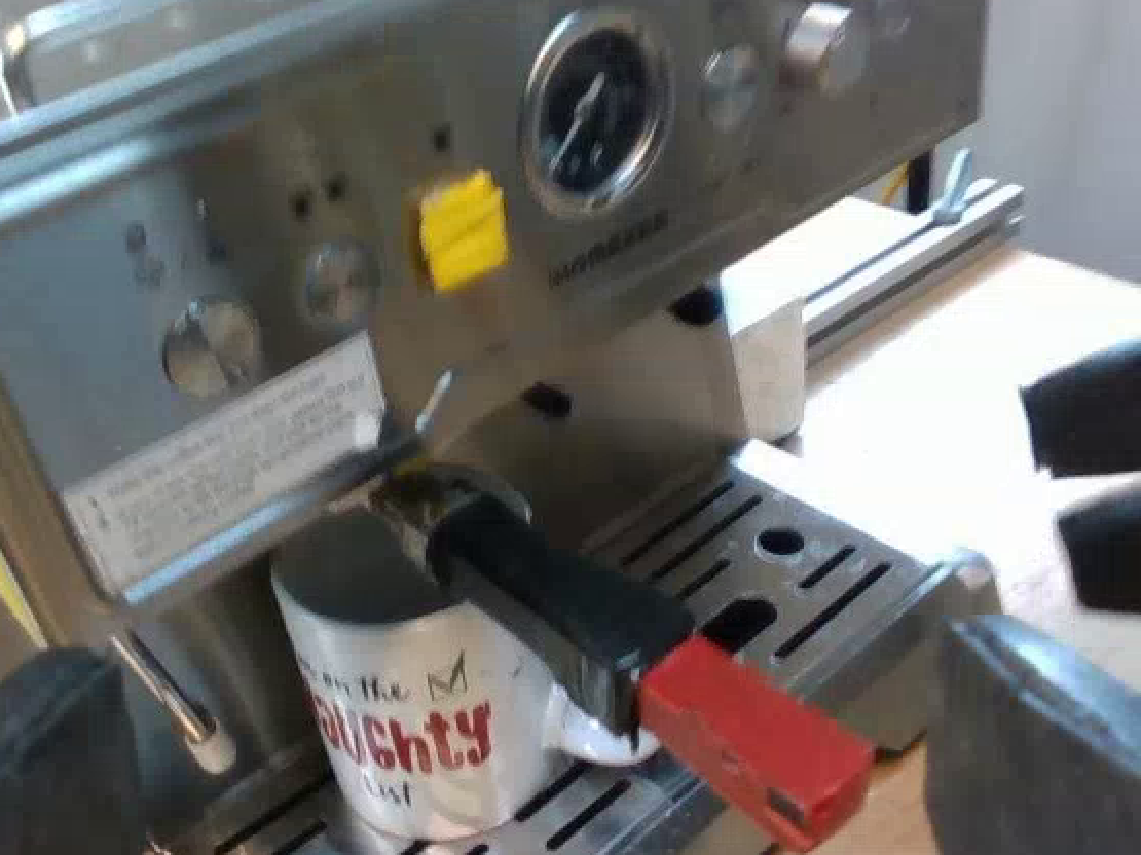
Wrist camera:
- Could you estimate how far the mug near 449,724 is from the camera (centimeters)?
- 37.6 centimeters
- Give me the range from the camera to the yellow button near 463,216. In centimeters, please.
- 26.5 centimeters
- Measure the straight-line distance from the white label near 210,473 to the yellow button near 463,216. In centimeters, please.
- 7.6 centimeters
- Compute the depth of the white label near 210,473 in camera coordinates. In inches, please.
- 9.8 inches
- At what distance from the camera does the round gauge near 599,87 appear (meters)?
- 0.281 meters
